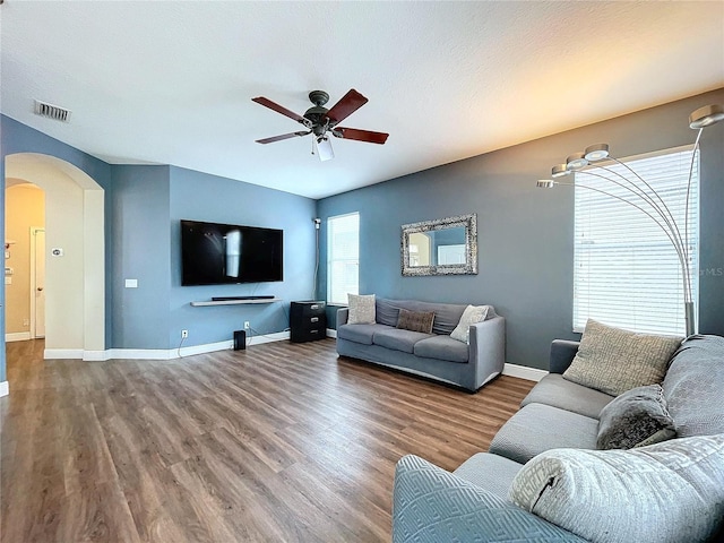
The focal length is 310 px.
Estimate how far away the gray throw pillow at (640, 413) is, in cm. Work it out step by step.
Opposite edges: (596, 441), (673, 421)
Actual size ≈ 30.9 cm
Size in the image = sqrt((673 - 596)^2 + (441 - 421)^2) = 80 px
Depth = focal length * actual size / size in the image = 310 * 30.9 / 80 = 119.7 cm
